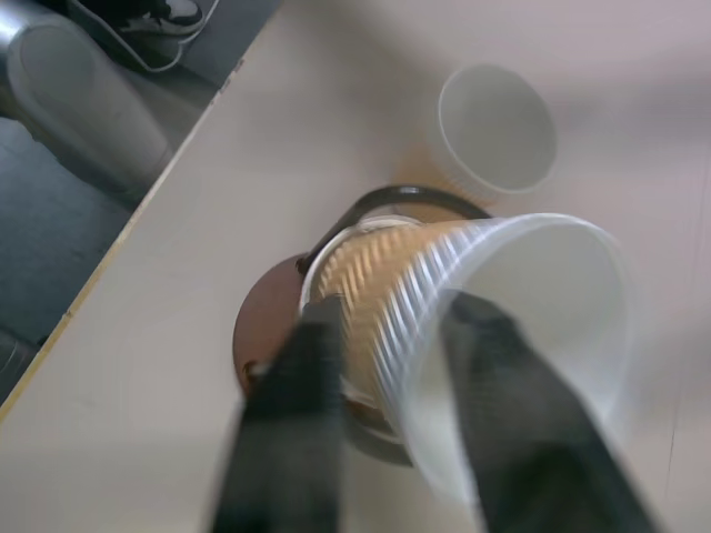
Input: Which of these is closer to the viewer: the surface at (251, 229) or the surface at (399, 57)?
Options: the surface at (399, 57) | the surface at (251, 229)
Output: the surface at (251, 229)
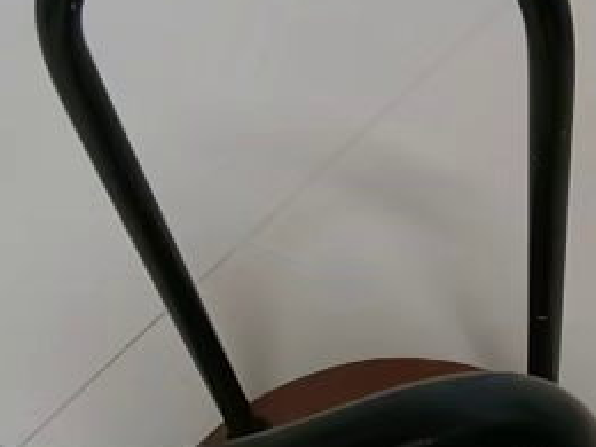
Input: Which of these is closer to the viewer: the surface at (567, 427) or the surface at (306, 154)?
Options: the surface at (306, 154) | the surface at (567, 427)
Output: the surface at (567, 427)
